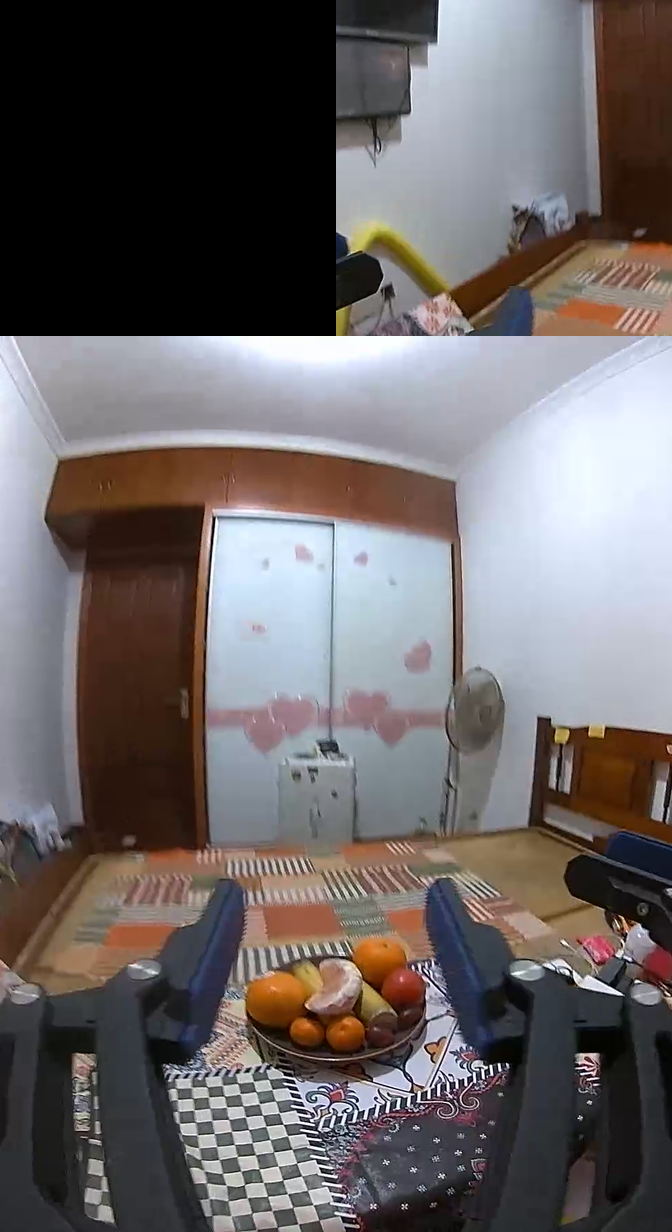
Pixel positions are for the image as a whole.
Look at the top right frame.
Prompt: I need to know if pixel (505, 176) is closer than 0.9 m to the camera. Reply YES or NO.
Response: NO.

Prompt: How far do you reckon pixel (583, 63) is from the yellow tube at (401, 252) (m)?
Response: 2.19 m.

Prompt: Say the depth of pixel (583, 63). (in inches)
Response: 121 in.

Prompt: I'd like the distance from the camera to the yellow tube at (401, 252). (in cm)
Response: 157 cm.

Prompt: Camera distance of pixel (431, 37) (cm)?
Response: 164 cm.

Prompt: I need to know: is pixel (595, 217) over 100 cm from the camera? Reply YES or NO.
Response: YES.

